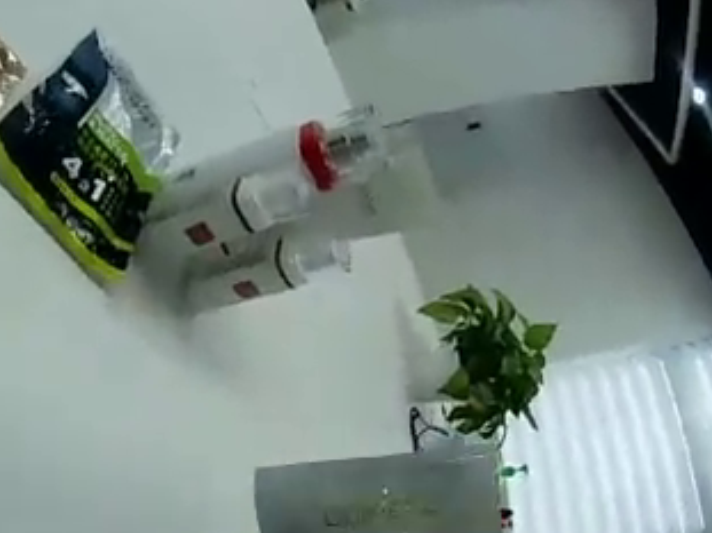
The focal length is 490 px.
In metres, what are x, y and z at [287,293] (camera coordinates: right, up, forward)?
(-0.075, -0.029, 0.526)

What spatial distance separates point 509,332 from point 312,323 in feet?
2.29

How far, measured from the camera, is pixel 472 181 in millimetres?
3450

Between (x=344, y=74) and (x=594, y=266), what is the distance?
1.96 m

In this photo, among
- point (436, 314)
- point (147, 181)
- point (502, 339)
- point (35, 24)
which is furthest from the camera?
point (436, 314)

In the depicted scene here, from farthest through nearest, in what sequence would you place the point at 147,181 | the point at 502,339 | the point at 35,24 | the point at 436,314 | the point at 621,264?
the point at 621,264 > the point at 436,314 > the point at 502,339 > the point at 147,181 > the point at 35,24

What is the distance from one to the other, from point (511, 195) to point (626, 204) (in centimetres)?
83.4

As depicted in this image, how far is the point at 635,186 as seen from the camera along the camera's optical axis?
10.168 ft

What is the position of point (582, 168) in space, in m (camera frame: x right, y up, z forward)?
(1.669, 0.786, 3.302)

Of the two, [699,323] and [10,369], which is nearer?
[10,369]

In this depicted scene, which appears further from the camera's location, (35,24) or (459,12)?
(459,12)

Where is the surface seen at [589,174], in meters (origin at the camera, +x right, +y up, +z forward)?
(1.702, 0.728, 3.254)

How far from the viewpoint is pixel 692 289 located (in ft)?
8.27

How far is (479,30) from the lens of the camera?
8.505 ft

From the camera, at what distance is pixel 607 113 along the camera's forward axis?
3624 mm

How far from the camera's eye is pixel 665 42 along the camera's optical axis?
2.61 meters

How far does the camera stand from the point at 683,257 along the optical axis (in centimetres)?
266.5

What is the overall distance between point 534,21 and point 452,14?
1.648 ft

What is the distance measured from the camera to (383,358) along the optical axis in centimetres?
91.3

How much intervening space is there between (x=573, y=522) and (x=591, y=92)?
3583 millimetres

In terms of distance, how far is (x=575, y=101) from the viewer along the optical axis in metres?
3.78

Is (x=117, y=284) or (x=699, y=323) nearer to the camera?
(x=117, y=284)

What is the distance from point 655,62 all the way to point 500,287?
1997mm
